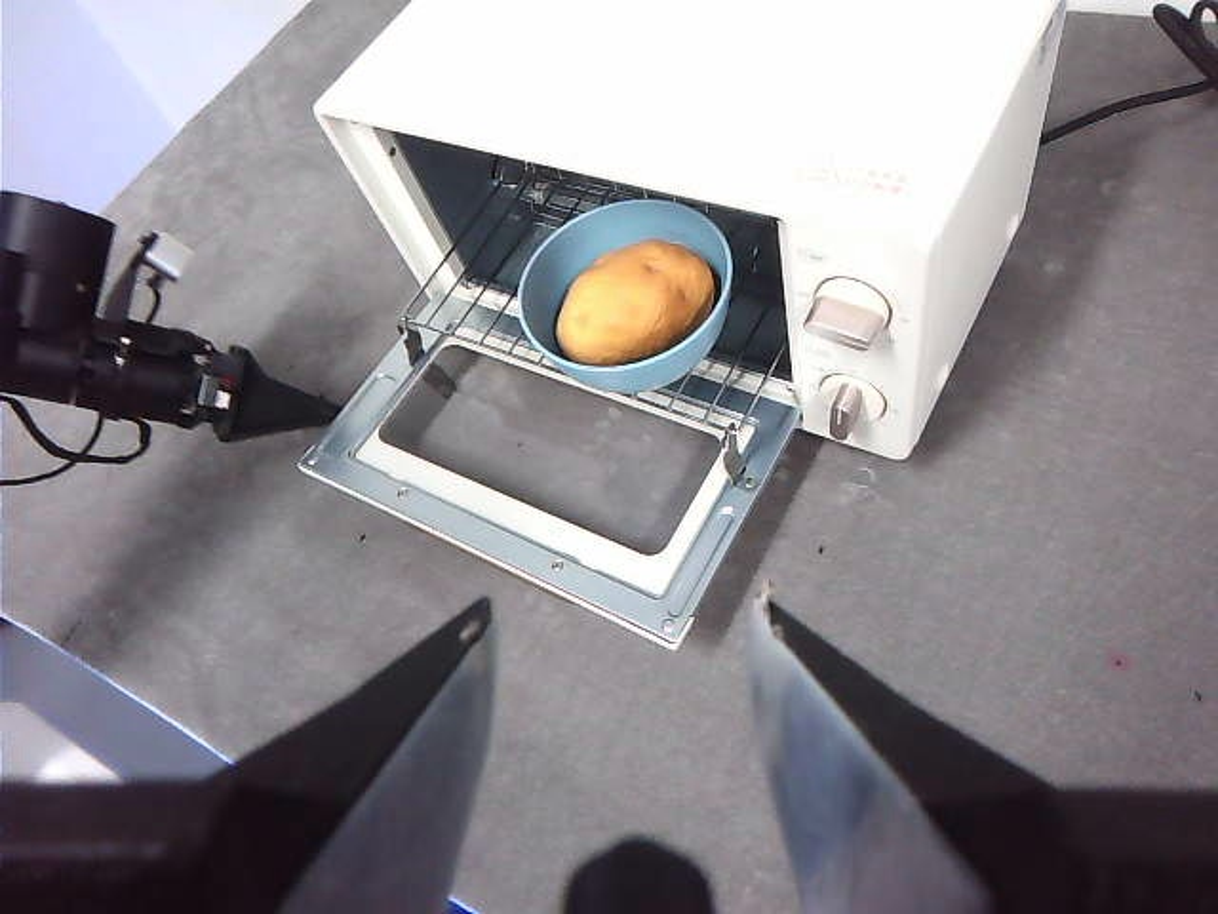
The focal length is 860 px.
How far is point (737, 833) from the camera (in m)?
0.435
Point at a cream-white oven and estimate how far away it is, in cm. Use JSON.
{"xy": [762, 153], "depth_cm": 39.0}
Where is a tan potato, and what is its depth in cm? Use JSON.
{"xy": [634, 301], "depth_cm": 45.4}
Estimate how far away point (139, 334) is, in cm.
49.0
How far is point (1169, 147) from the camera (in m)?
0.608
